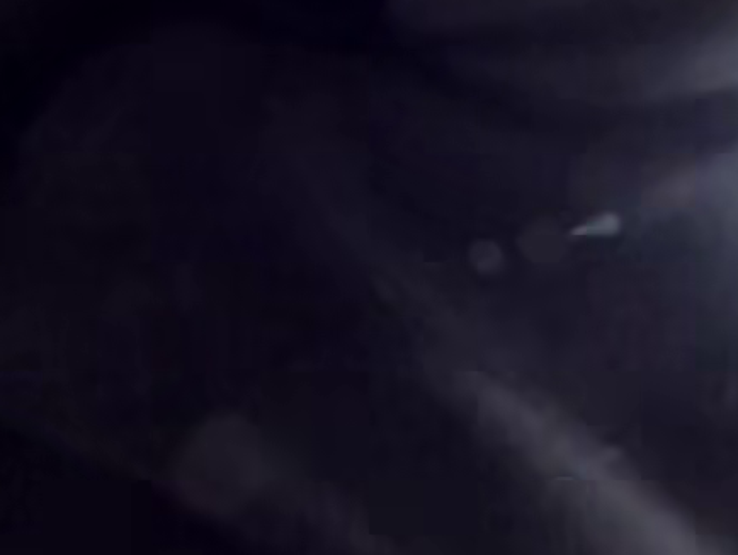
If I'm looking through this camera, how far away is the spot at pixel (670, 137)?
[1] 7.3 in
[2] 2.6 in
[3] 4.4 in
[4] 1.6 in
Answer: 2
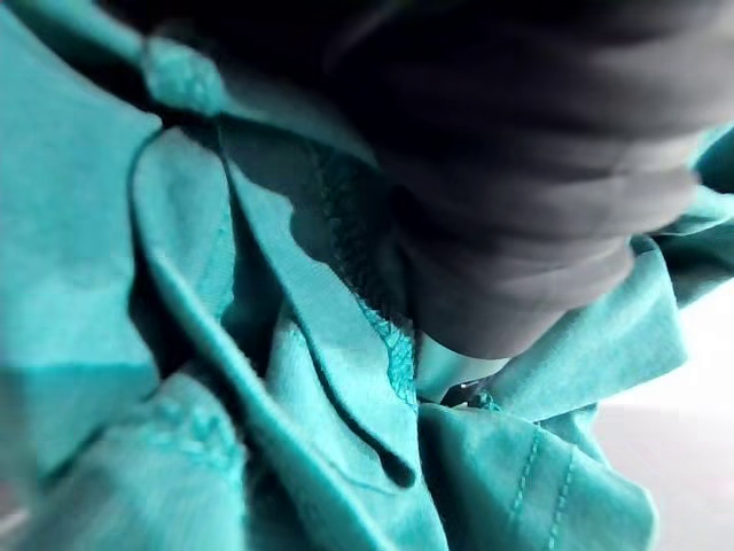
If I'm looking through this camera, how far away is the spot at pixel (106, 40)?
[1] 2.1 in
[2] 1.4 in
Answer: 1
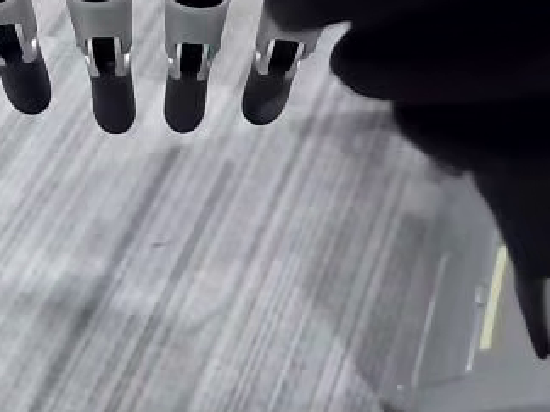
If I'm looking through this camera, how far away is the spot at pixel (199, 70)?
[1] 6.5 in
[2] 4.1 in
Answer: 1
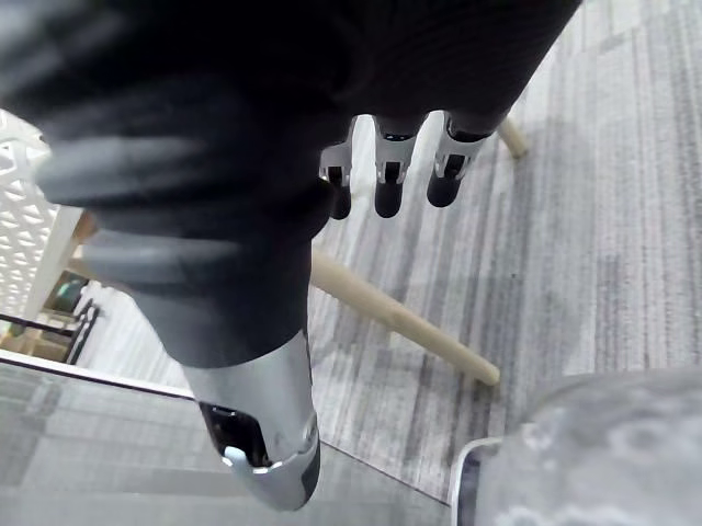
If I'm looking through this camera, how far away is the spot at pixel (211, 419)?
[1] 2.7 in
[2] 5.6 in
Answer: 1
